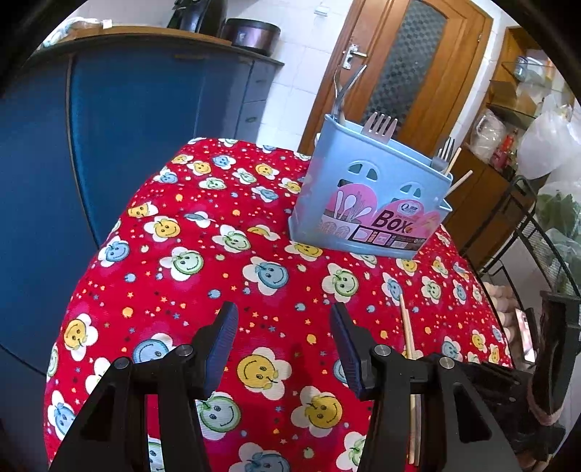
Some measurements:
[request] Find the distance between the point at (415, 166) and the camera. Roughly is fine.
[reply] 7 in
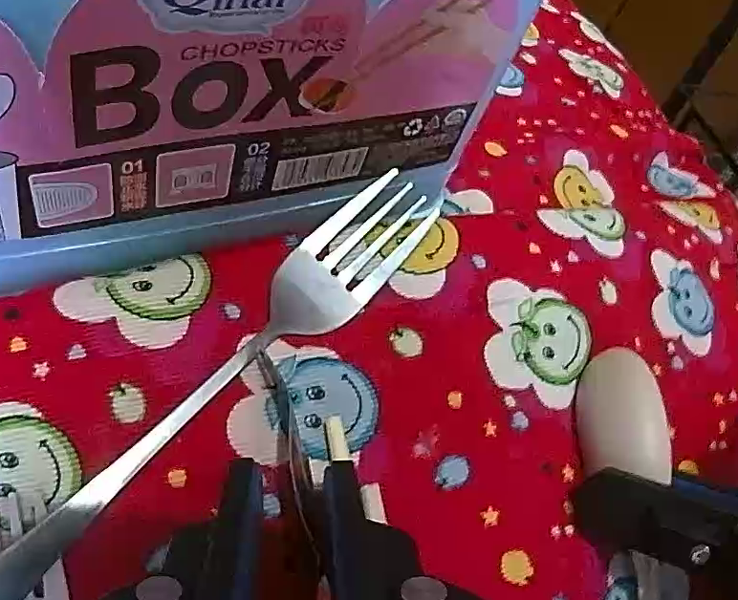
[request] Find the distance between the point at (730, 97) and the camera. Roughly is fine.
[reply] 26 in
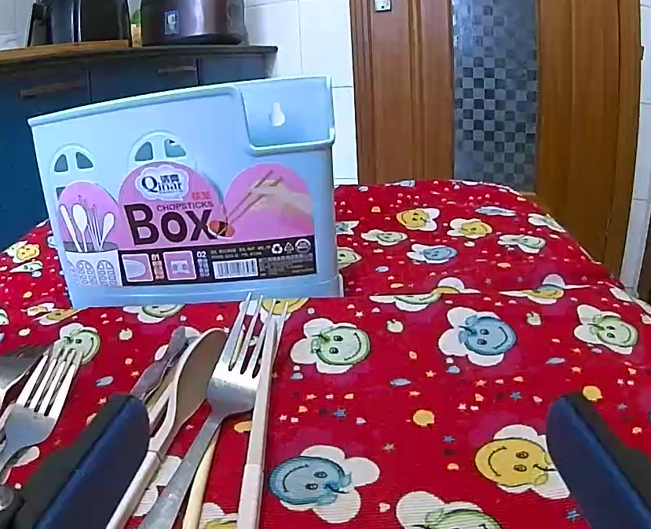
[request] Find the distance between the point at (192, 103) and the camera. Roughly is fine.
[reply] 10 in
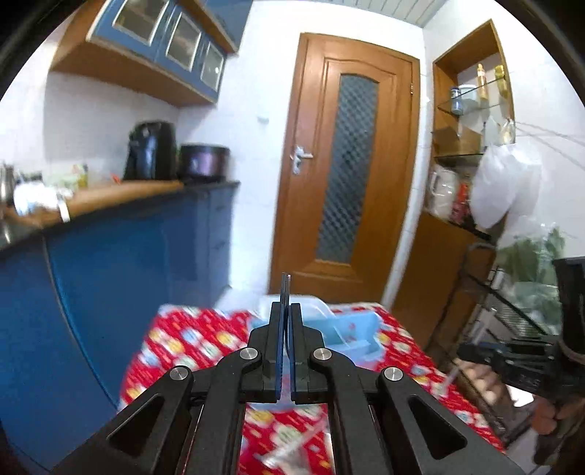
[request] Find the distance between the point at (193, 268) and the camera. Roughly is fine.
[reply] 40 in
